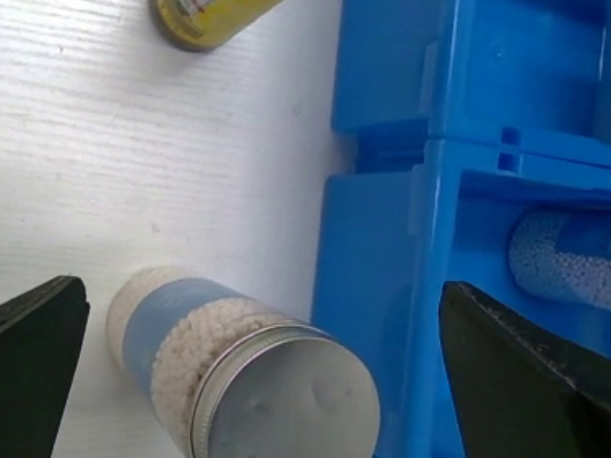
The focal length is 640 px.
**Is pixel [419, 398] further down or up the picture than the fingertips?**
In the picture, pixel [419, 398] appears further down.

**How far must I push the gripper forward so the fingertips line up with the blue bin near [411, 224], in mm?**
Estimated 82 millimetres.

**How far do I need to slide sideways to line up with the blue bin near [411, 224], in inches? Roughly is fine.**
About 2 inches to the right, I think.

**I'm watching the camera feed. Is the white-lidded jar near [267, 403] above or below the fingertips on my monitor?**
In the picture, the white-lidded jar near [267, 403] is below the fingertips.

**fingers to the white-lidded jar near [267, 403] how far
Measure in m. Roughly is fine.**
Looks like 0.04 metres.

